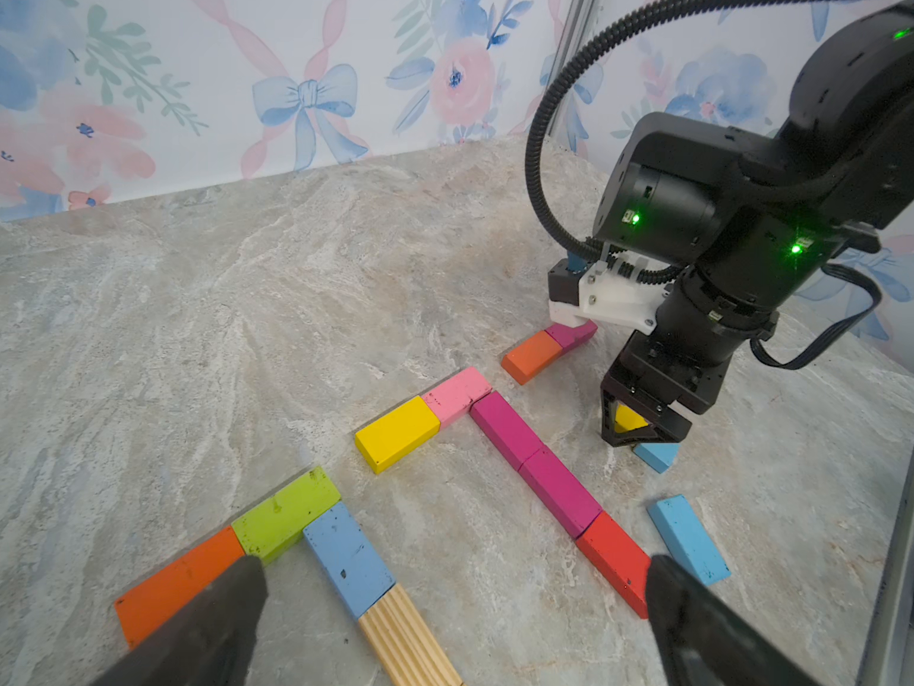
Measured end to end, the yellow block seen at (395, 435) is approximately 6.1 cm.
Looking at the red block seen at (617, 556) and the small orange block seen at (153, 601), what sits nearer the lens is the small orange block.
Width-wise, the yellow block seen at (395, 435) comes in at 3.3 cm.
The distance between the lens and the yellow block seen at (395, 435) is 30.5 cm.
Straight-line distance, the red block seen at (617, 556) to the small orange block seen at (153, 601): 28.2 cm.
